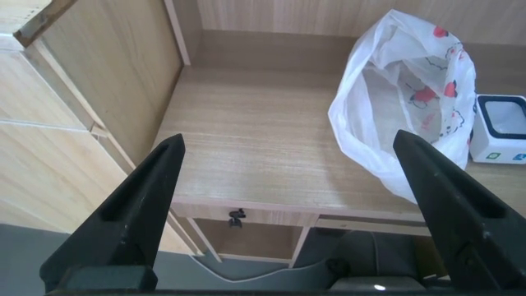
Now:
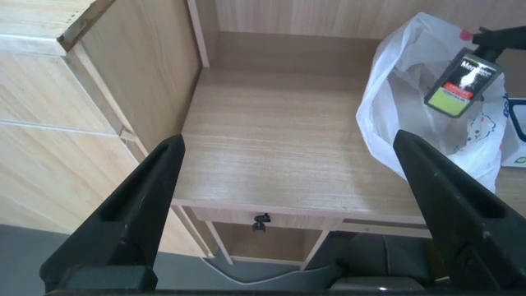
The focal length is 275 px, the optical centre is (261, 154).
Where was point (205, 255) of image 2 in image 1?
[194, 253]
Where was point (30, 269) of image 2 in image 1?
[20, 267]
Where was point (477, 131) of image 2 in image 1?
[448, 127]
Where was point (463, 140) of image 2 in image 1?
[436, 136]
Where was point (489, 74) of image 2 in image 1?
moved
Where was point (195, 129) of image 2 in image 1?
[173, 126]
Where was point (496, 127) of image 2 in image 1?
[465, 123]
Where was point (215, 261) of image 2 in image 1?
[204, 258]
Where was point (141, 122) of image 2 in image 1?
[114, 119]
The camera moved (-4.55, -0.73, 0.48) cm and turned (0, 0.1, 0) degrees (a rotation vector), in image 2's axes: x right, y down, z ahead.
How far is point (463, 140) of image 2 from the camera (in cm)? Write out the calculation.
In image 1: (436, 136)
Lens distortion: small
Without the rotation = (436, 136) rotated by (0, -0.1, 0) degrees = (435, 136)
Parallax in x = 435 - 463 = -28 px
Pixels from centre = 435 - 261 = 174 px
Depth = (focal length * move right - pixels from centre * move ahead) / parallax = (275 * (-4.55) - 174 * 0.48) / (-28) = (-1251.25 - 83.52) / (-28) = -1334.77 / (-28) = 47.7 cm
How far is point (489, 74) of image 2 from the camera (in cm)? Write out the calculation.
In image 1: it moved, so can't triangulate
Estimated depth: about 40.7 cm
